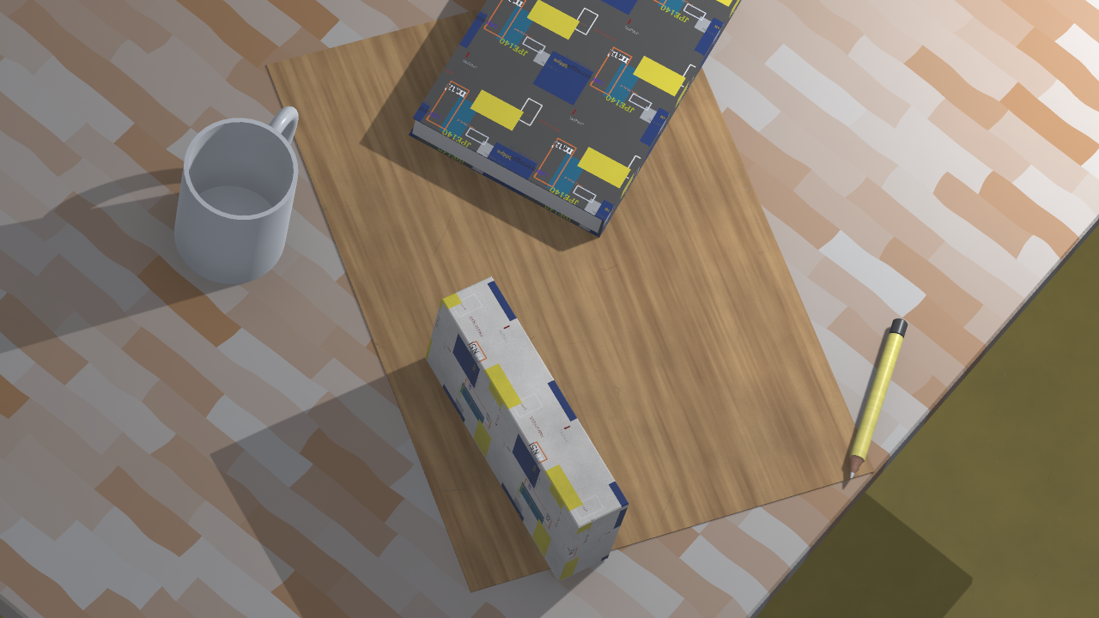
lens-to-box at (525, 429) distance	2.88 metres.
the mug at (237, 197) depth from viewpoint	3.02 metres.
point (550, 102) range from camera	3.06 metres.
